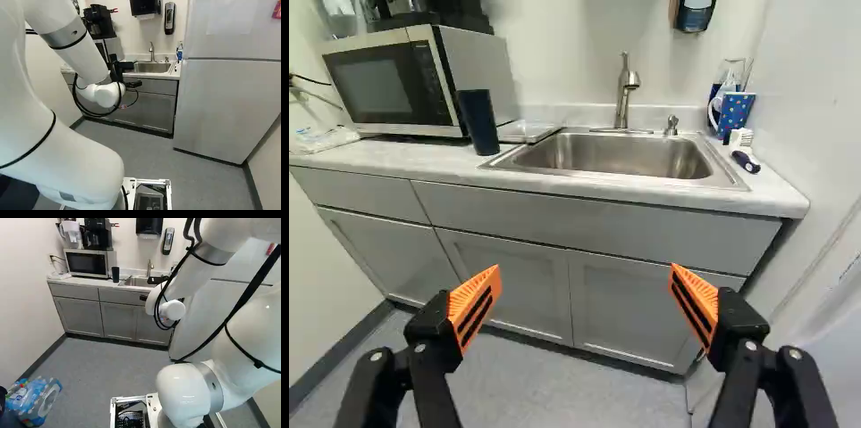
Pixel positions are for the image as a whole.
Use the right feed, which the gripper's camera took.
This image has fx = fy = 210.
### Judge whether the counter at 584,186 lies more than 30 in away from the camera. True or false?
False

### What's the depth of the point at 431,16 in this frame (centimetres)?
Approximately 56.4 cm

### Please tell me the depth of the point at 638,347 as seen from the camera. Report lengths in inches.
Approximately 31.0 in

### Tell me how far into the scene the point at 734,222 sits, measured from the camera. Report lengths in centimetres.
Approximately 43.4 cm

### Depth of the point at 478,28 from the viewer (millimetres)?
Approximately 714 mm

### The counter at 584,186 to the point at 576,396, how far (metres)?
Approximately 0.800 m

